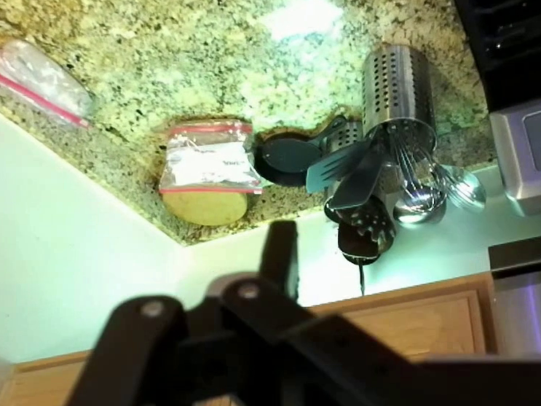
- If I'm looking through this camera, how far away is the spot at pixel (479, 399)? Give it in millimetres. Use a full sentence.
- The camera sees the spot at pixel (479, 399) at a depth of 80 millimetres.
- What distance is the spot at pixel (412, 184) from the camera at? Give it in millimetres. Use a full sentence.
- The depth of the spot at pixel (412, 184) is 865 millimetres.
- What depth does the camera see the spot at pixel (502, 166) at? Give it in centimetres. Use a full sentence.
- The z-distance from the camera to the spot at pixel (502, 166) is 78.6 centimetres.
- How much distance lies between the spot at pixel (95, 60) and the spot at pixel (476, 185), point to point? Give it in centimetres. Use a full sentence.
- The direct distance between the spot at pixel (95, 60) and the spot at pixel (476, 185) works out to 68.9 centimetres.
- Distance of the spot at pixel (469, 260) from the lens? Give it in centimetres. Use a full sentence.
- The spot at pixel (469, 260) has a depth from the camera of 91.3 centimetres.
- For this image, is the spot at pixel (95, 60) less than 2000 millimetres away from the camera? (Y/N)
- Y.
